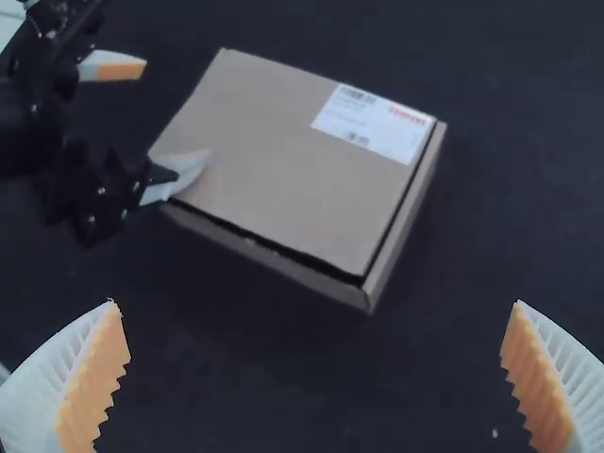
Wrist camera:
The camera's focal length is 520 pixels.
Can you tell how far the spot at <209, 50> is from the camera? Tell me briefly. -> Maybe 48.6 cm.
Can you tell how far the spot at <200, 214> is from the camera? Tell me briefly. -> Maybe 34.2 cm.
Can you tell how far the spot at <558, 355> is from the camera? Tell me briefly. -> Maybe 10.7 cm.
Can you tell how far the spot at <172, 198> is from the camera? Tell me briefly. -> Maybe 34.3 cm.
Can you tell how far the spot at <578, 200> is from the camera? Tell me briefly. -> Maybe 39.4 cm.
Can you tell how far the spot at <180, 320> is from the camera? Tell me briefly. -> Maybe 41.0 cm.
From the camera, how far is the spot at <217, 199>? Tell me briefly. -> About 33.0 cm from the camera.
